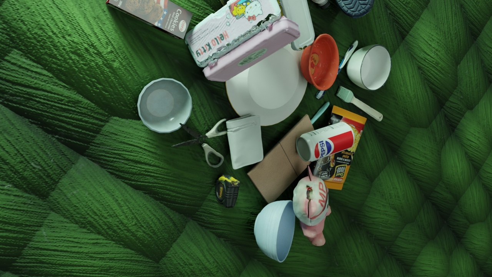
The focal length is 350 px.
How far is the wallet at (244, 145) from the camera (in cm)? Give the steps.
Opposite edges: (242, 116), (247, 165)
True span across the view ~ 11.2 cm
Span in the image = sqrt((247 - 242)**2 + (165 - 116)**2) = 49 px
Distance from the camera = focal length * true span / span in the image = 350 * 11.2 / 49 = 80.0 cm
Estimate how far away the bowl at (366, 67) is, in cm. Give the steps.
Opposite edges: (371, 45), (371, 90)
True span across the view ~ 11.9 cm
Span in the image = 90 - 45 = 45 px
Distance from the camera = focal length * true span / span in the image = 350 * 11.9 / 45 = 92.6 cm
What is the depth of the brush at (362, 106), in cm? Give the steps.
Opposite edges: (337, 90), (382, 116)
True span across the view ~ 14.7 cm
Span in the image = sqrt((382 - 337)**2 + (116 - 90)**2) = 52 px
Distance from the camera = focal length * true span / span in the image = 350 * 14.7 / 52 = 98.9 cm
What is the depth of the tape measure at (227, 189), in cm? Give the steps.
Opposite edges: (227, 174), (227, 207)
True span across the view ~ 7.5 cm
Span in the image = 207 - 174 = 33 px
Distance from the camera = focal length * true span / span in the image = 350 * 7.5 / 33 = 79.5 cm
